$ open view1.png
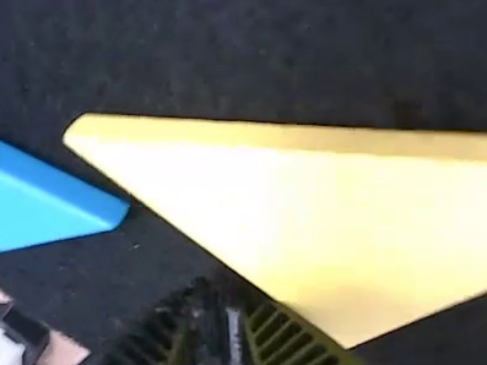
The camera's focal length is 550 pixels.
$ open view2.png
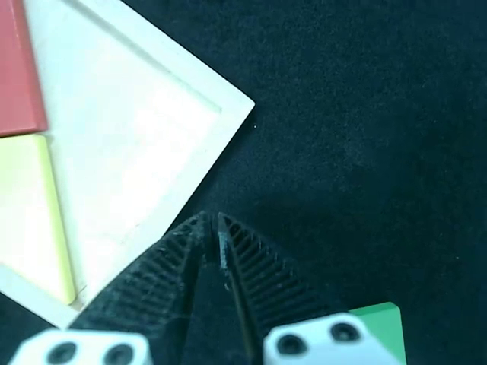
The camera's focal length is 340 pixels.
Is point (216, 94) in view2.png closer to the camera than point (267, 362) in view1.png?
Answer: no
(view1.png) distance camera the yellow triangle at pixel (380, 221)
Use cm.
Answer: 9.9
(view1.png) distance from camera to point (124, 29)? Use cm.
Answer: 9.6
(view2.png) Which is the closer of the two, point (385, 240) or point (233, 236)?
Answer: point (233, 236)
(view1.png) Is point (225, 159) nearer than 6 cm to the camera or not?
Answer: no
